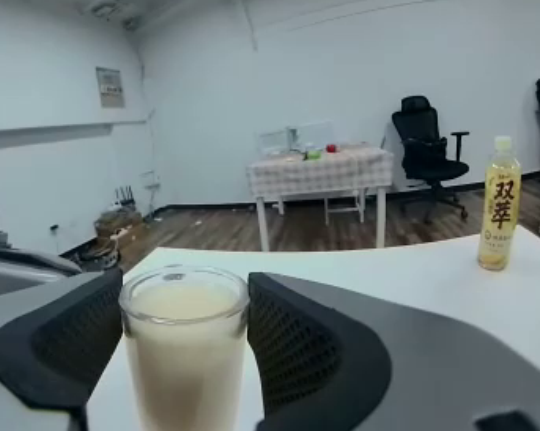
Please report the distance between the lens and the spot at pixel x=196, y=58.
[A] 2.59 meters
[B] 1.34 meters
[C] 4.99 meters
A
Using depth, how far is the spot at pixel x=150, y=156 from the spot at pixel x=128, y=62?
[A] 1.47 meters
[B] 0.67 meters
A
How much distance separates the camera from the spot at pixel x=128, y=62?
[A] 7.74 meters
[B] 5.26 meters
[C] 2.43 meters
[D] 3.58 meters
C
